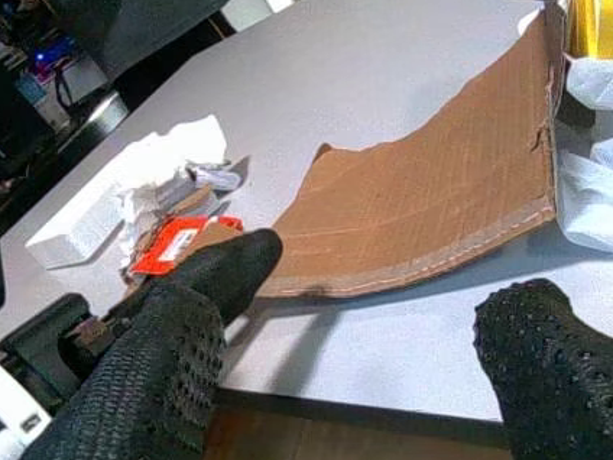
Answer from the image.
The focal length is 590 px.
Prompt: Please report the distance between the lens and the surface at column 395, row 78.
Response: Estimated at 42 cm.

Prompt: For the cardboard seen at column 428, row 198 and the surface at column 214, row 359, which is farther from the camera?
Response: The cardboard seen at column 428, row 198 is farther.

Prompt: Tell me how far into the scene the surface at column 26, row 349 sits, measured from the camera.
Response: About 19 cm from the camera.

